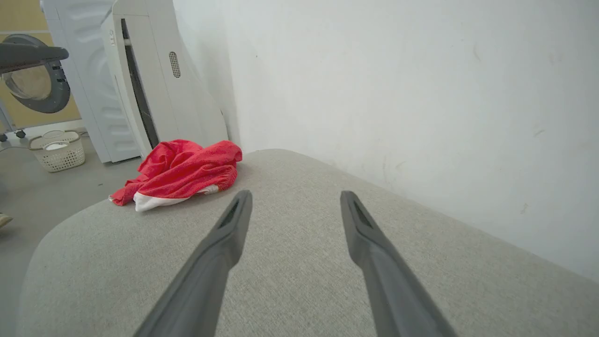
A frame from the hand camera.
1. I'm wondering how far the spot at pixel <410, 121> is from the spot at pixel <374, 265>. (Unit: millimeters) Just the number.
466
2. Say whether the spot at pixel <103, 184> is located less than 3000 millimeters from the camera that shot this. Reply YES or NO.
YES
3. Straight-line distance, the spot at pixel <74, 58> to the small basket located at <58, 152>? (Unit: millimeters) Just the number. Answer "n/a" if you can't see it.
528
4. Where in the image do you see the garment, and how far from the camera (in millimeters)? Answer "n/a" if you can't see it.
<182, 171>, 346 millimeters
